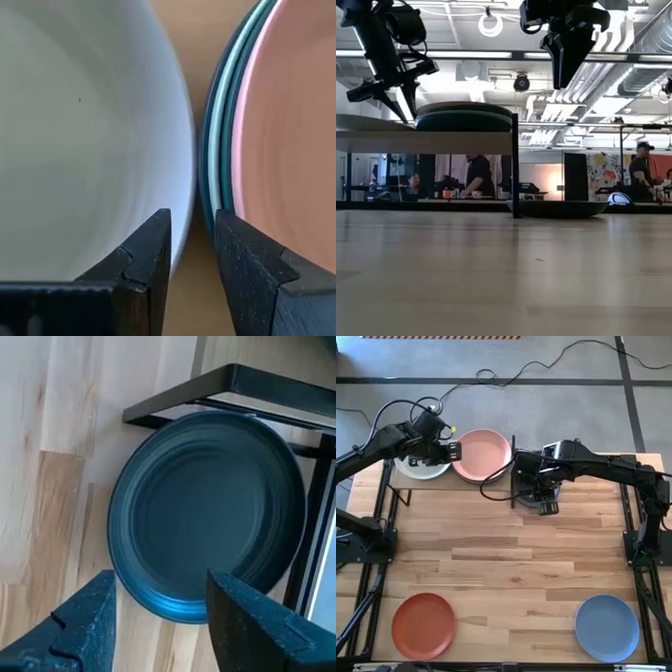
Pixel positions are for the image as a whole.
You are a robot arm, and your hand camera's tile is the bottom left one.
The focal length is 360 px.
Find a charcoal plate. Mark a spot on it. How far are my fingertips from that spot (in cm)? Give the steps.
Where the fingertips would meet: at (165, 585), depth ≈ 10.9 cm
Charcoal plate: at (207, 529), depth ≈ 35.1 cm
Ahead = object depth - fingertip depth = 35.1 - 10.9 = 24.2 cm
Right of the fingertips ≈ 6.4 cm
Down from the fingertips ≈ -1.4 cm
Distance = sqrt(ahead^2 + right^2 + down^2) = sqrt(24.2^2 + 6.4^2 + (-1.4)^2) = 25.1 cm
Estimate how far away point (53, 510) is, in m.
0.311
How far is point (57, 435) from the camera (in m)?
0.298
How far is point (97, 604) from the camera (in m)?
0.079
